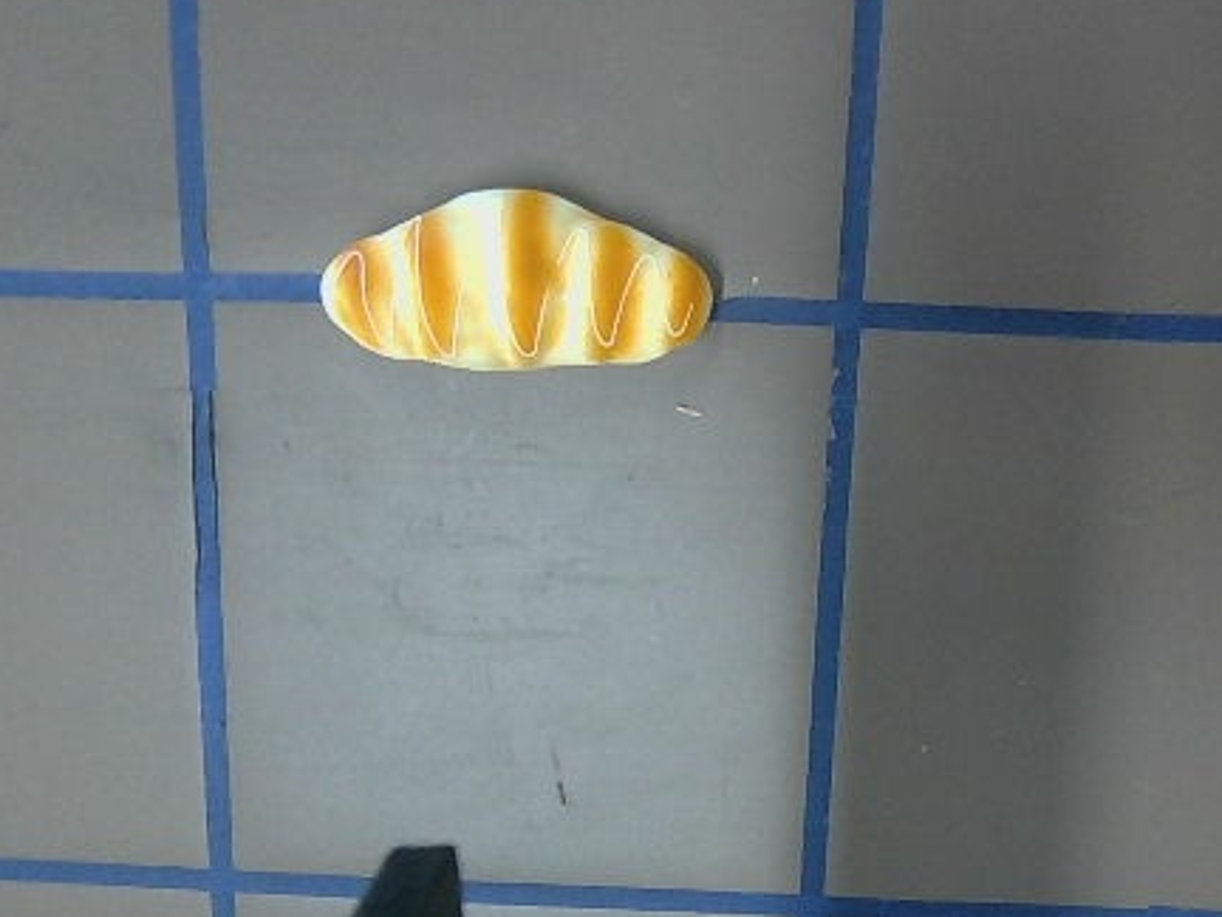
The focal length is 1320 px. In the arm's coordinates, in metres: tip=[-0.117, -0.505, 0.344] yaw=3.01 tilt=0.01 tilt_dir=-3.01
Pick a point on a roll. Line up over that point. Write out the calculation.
Roll: at (513, 281)
Going straight down, the gripper lands at: (803, 462)
Error right in the image ≈ -0.101 m
Error up in the image ≈ 0.068 m
Image right, in the arm's axes = (cos(yaw), sin(yaw)) = (cos(3.01), sin(3.01)) = (-0.991, 0.131)
Image up, in the arm's axes = (-sin(yaw), cos(yaw)) = (-0.131, -0.991)
Move = error right · image right + error up · image up = -0.101 · (-0.991, 0.131) + 0.068 · (-0.131, -0.991) = (0.091, -0.081) m
Goal = tip + move = (-0.117, -0.505) + (0.091, -0.081) = (-0.026, -0.586) m
Length of the move = √(0.091² + (-0.081)²) = 0.122 m
Lined up before moving (within 0.02 m)? 0.122 ≥ 0.02, so no
